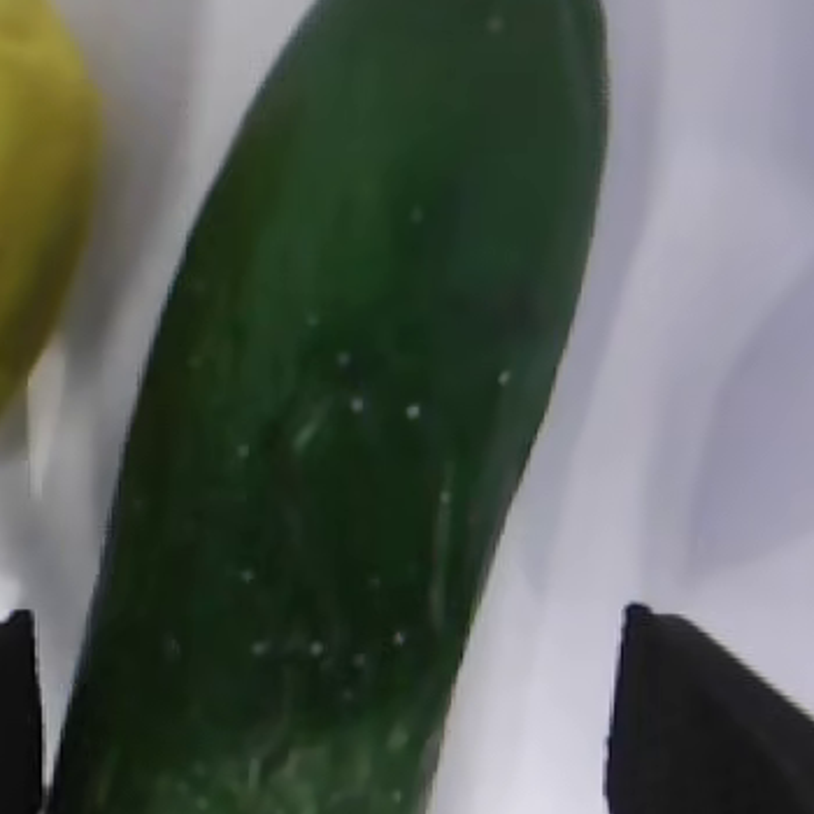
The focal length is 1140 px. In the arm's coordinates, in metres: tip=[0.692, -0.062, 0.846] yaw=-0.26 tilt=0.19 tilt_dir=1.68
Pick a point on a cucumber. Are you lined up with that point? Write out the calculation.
Cucumber: at (350, 473)
Spot straight below the gripper: (319, 695)
Error right in the image: about 0.003 m
Error up in the image: about 0.028 m
Image right, in the arm's axes = (cos(yaw), sin(yaw)) = (cos(-0.26), sin(-0.26)) = (0.966, -0.257)
Image up, in the arm's axes = (-sin(yaw), cos(yaw)) = (0.257, 0.966)
Move = error right * image right + error up * image up = 0.003 * (0.966, -0.257) + 0.028 * (0.257, 0.966) = (0.010, 0.026) m
New position = tip + move = (0.692, -0.062) + (0.010, 0.026) = (0.702, -0.036) m
Length of the move = sqrt(0.010^2 + 0.026^2) = 0.028 m
Lined up (within 0.02 m)? 0.028 >= 0.02, so no
